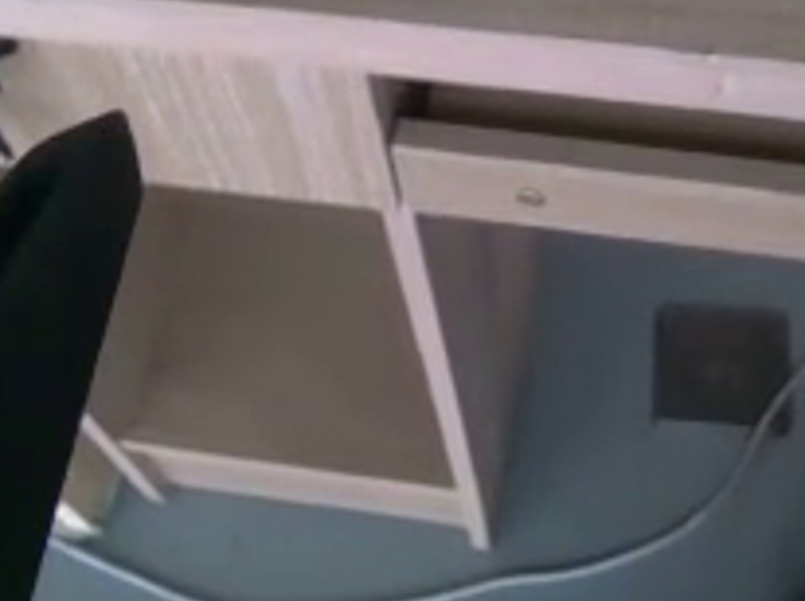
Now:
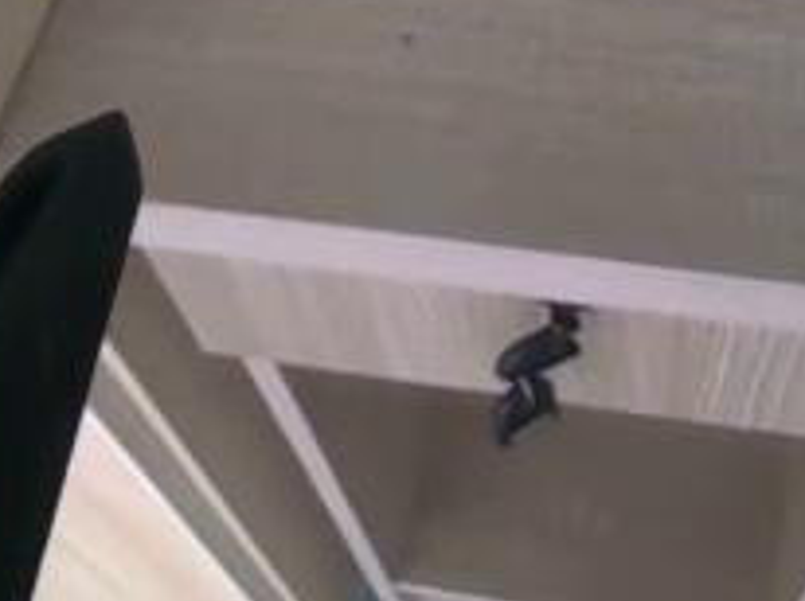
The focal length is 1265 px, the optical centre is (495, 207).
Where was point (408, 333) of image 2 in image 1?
out of view
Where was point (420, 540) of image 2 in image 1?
[150, 403]
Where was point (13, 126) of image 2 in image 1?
out of view
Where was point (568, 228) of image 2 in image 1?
out of view
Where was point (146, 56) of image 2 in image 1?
out of view
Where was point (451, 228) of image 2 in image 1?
out of view
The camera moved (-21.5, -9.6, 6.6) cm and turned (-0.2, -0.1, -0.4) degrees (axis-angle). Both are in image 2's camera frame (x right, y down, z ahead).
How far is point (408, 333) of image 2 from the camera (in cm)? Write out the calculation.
Same point in image 1: out of view, so can't triangulate
Depth: about 45.7 cm
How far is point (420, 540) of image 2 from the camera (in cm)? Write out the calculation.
Same point in image 1: (150, 403)
Lens distortion: small
Corrected for the turn = (150, 403) rotated by (0.2, 0.1, 0.4) degrees = (151, 396)
Disparity in x = 151 - 420 = -269 px
Pixels from centre = 151 - 495 = -344 px
Depth = (focal length * move right - pixels from centre * move ahead) / disparity = (1265 * (-21.5) - (-344) * 6.6) / (-269) = (-27197.5 - (-2270.4)) / (-269) = -24927.1 / (-269) = 92.7 cm
